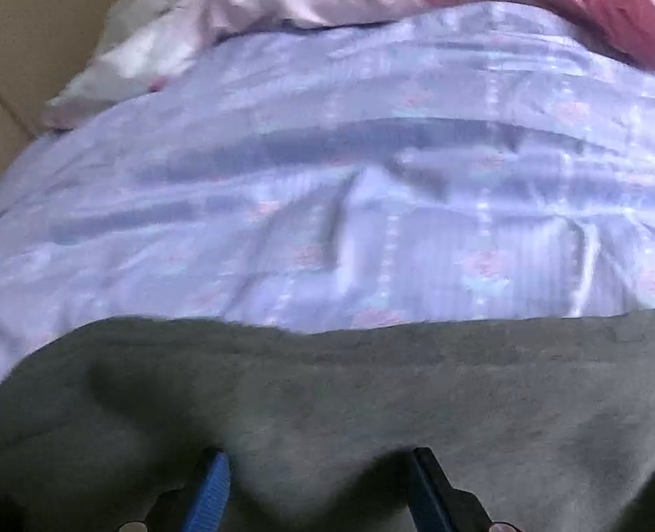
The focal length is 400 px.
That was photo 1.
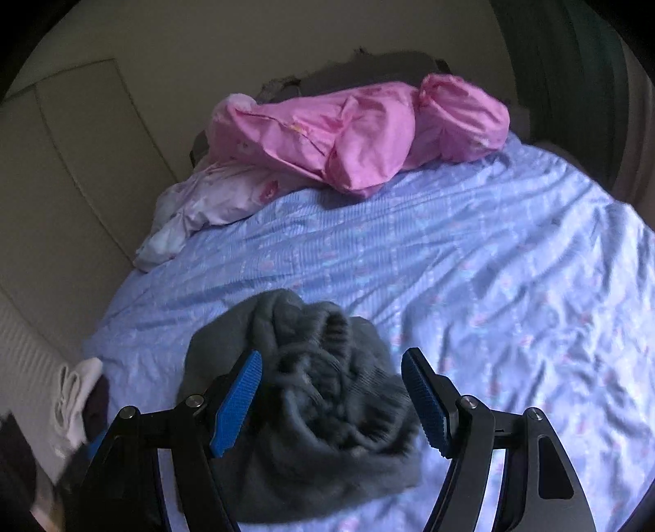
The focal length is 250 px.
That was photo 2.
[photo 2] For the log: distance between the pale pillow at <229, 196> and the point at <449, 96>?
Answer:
60.9cm
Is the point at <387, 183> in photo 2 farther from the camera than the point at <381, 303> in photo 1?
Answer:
Yes
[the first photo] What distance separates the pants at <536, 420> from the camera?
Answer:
11.2cm
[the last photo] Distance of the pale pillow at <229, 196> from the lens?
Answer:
60.3cm
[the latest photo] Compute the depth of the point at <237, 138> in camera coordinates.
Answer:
52.7cm
